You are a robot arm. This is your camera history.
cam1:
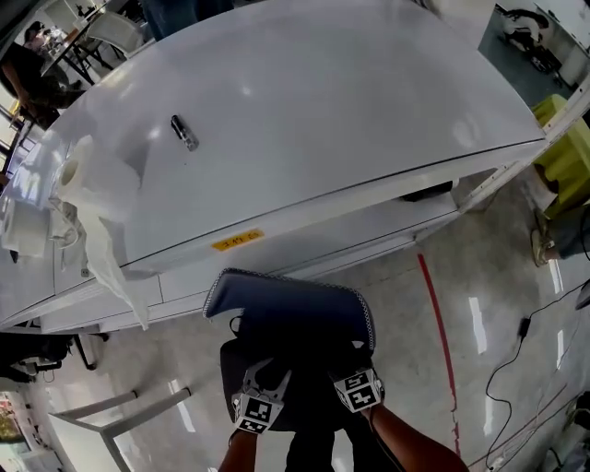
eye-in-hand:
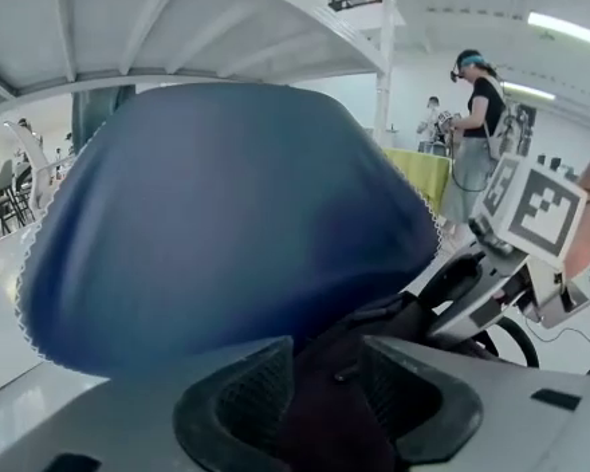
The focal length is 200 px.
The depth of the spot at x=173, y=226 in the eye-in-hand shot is 18 centimeters.
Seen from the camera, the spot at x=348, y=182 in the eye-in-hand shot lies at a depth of 23 centimeters.
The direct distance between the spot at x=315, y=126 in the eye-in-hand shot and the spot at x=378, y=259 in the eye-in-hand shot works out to 18 centimeters.
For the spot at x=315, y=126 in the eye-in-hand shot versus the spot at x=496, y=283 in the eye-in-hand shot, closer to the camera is the spot at x=496, y=283 in the eye-in-hand shot.
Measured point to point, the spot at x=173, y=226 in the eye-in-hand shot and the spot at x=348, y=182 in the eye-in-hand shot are 19 centimeters apart.
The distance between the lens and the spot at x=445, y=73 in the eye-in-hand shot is 260 centimeters.
